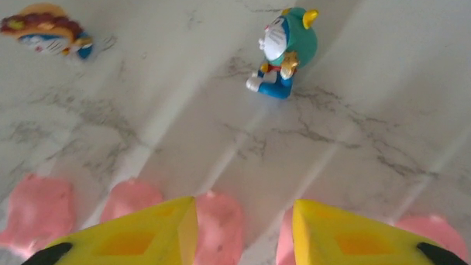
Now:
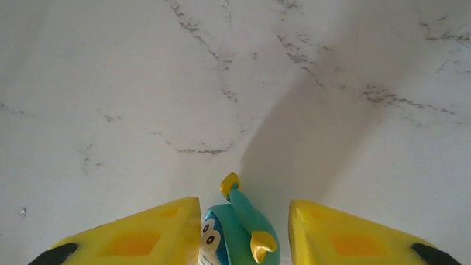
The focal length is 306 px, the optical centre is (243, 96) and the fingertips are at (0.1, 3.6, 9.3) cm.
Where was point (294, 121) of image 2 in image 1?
out of view
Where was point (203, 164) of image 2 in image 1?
[268, 17]
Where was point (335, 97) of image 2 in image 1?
out of view
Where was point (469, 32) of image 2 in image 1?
out of view
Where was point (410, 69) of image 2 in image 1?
out of view
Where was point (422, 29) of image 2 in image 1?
out of view
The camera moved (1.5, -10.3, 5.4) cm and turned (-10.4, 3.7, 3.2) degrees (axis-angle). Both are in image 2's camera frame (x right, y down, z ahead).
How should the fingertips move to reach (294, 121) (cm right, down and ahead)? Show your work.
Same point in image 1: out of view, so can't triangulate
Depth by eye ≈ 11.0 cm
Right of the camera = (x - centre x) * depth / focal length = (294 - 243) * 11.0 / 306 = 1.8 cm
Down from the camera = (y - centre y) * depth / focal length = (121 - 96) * 11.0 / 306 = 0.9 cm
Offset = (right, down, depth) - fingertips = (1.8, 0.9, 11.0) - (0.1, 3.6, 9.3) = (1.7, -2.7, 1.7) cm
If I closed now, would that point be between the fingertips? no
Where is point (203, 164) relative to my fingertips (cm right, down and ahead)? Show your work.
Same point in image 1: (268, 17)
Lens distortion: small
Without the rotation = (268, 17) rotated by (10.4, -3.7, -3.2) degrees = (243, -46)
Disparity in y = -46 - 164 = -210 px
Pixels from centre = -46 - 96 = -142 px
Depth = (focal length * move down - pixels from centre * move ahead) / disparity = (306 * (-10.3) - (-142) * 5.4) / (-210) = (-3151.8 - (-766.8)) / (-210) = -2385 / (-210) = 11.4 cm
Right of the camera = (x - centre x) * depth / focal length = (203 - 243) * 11.4 / 306 = -1.5 cm
Down from the camera = (y - centre y) * depth / focal length = (164 - 96) * 11.4 / 306 = 2.5 cm
Offset = (right, down, depth) - fingertips = (-1.5, 2.5, 11.4) - (0.1, 3.6, 9.3) = (-1.6, -1.1, 2.1) cm
If I closed now, would that point be between the fingertips? no
